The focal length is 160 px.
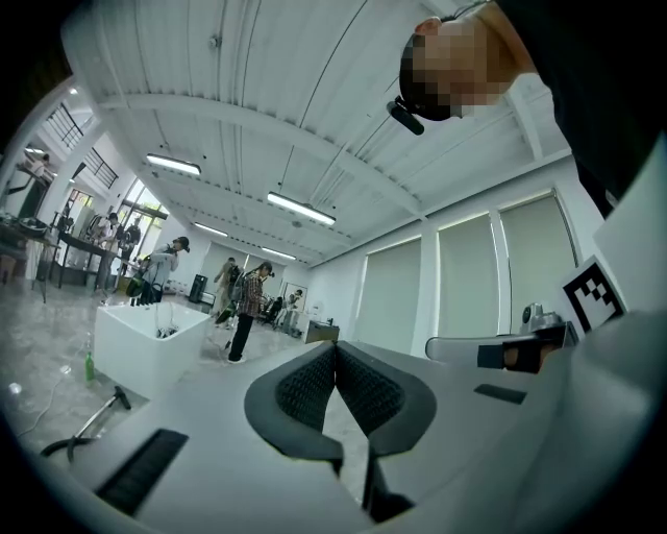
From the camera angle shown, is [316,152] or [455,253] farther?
[455,253]

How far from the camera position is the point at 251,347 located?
2735 millimetres

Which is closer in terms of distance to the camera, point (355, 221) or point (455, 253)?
point (455, 253)

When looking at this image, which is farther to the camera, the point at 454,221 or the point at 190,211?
the point at 190,211

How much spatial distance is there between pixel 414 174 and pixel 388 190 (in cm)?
40.4

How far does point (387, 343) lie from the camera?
2.406 m

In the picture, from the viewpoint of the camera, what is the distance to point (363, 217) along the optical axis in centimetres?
297.7

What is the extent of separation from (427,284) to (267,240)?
4601 millimetres

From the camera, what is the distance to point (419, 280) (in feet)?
7.489

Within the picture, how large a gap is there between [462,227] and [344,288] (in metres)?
2.852

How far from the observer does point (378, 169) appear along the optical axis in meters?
1.846

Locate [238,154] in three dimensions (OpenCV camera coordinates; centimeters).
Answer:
(-142.7, -164.4, 189.9)

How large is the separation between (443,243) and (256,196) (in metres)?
3.472

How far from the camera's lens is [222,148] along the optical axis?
177.3 centimetres

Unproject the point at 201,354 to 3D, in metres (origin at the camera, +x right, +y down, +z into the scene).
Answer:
(-1.910, 1.326, 1.722)

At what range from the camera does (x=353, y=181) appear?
2158 mm

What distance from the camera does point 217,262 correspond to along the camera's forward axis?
480.1cm
